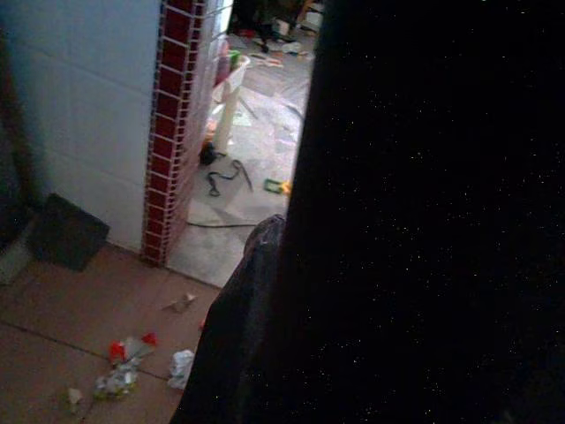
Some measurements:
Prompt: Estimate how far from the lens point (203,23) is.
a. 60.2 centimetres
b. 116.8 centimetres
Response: a

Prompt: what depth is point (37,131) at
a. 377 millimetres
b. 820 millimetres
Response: b

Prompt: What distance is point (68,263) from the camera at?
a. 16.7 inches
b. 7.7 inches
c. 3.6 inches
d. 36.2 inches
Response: d

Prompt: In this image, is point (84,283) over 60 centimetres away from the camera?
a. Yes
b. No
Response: a

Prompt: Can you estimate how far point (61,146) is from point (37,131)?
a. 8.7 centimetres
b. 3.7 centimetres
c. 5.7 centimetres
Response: c

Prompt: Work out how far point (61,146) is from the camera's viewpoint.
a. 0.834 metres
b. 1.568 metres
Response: a

